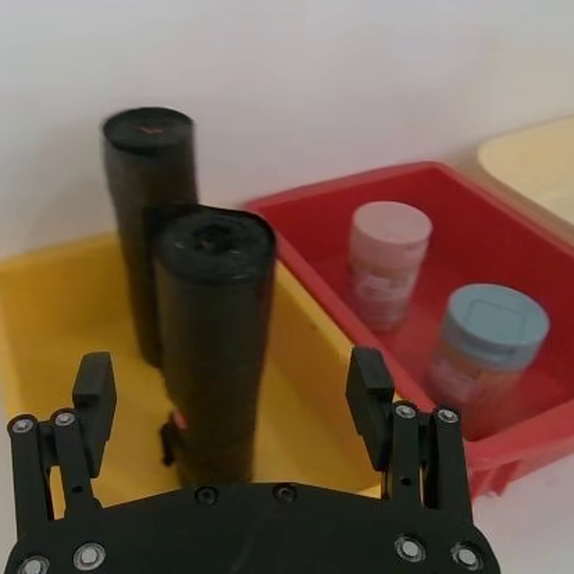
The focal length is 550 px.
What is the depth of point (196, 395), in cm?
23.6
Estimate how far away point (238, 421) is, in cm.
25.2
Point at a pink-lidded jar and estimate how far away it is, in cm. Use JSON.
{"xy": [388, 232], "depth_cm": 35.9}
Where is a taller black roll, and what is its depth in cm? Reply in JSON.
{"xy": [214, 253], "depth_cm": 19.9}
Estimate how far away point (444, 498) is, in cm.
13.2
